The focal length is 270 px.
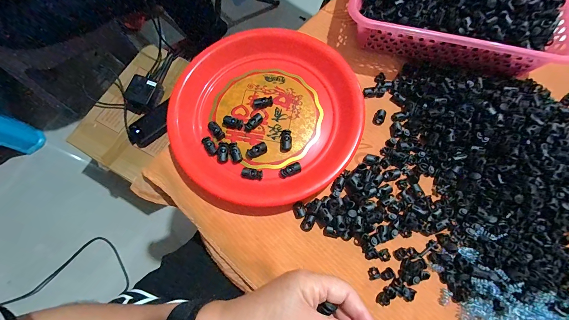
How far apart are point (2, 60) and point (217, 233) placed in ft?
2.860

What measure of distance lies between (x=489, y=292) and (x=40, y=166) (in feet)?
4.107

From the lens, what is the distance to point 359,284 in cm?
32.5

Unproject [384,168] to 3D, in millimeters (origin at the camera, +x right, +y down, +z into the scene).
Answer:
(138, 12, 371)

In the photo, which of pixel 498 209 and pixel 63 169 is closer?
pixel 498 209

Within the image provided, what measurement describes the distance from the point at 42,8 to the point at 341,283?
3.206 ft

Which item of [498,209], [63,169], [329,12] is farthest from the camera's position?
[63,169]

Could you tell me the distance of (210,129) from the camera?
0.373 meters

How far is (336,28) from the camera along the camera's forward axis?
0.452 meters

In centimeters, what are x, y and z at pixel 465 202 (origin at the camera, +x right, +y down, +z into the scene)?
(23.3, 5.5, 34.4)

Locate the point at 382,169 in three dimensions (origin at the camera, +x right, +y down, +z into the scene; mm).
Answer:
(135, 14, 369)

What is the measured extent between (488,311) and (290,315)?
244mm

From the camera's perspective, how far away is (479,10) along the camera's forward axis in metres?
0.355

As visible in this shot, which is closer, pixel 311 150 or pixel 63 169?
pixel 311 150

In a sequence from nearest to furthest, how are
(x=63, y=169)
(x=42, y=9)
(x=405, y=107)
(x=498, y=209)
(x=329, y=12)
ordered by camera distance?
(x=498, y=209) < (x=405, y=107) < (x=329, y=12) < (x=42, y=9) < (x=63, y=169)

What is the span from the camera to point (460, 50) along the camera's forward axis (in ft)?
1.241

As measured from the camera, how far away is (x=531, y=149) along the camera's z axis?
0.332 m

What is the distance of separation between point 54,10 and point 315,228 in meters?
0.923

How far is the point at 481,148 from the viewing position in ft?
1.149

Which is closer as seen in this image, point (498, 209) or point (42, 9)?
point (498, 209)

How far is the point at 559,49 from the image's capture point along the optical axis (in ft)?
1.202

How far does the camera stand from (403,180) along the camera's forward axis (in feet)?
1.192

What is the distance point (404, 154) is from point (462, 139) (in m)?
0.078
